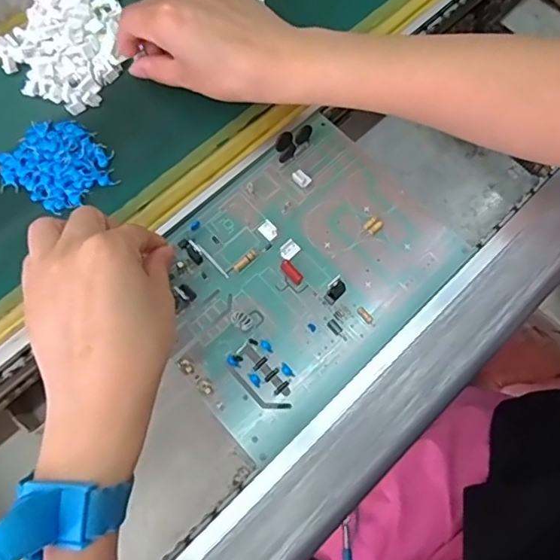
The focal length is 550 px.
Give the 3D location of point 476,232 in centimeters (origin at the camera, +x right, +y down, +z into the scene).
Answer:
(17.0, -4.2, 46.6)

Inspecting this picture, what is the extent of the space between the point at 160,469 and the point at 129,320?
19.3 cm

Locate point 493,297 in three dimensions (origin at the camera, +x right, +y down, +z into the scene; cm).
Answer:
(13.1, 1.0, 33.4)

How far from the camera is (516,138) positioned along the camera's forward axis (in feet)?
1.017

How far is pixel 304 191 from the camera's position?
1.213 ft

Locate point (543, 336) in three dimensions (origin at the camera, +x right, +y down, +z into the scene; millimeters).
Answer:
(293, 61, 606)

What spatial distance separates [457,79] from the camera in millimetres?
295

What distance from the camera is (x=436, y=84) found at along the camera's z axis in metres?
0.300

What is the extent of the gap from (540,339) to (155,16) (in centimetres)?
52.8

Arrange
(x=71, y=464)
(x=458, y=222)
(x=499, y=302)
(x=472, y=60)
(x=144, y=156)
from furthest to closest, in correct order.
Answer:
1. (x=458, y=222)
2. (x=144, y=156)
3. (x=499, y=302)
4. (x=472, y=60)
5. (x=71, y=464)

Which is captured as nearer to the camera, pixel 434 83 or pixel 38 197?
pixel 434 83

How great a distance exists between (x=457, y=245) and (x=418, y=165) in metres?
0.150

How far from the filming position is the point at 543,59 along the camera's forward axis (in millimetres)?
278

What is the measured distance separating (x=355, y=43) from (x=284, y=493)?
0.255 metres

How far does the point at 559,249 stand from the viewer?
0.338m

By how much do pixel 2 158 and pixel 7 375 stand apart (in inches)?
5.44

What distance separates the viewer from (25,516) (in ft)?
0.751

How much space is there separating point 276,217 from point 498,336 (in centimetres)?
15.7

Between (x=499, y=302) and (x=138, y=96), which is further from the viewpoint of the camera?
(x=138, y=96)

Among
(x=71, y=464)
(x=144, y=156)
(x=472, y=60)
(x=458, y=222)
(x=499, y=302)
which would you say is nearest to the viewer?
(x=71, y=464)

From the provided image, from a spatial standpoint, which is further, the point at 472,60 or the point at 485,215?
the point at 485,215

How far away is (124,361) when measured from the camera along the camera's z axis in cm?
26.1

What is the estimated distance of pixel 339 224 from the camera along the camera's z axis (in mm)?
363
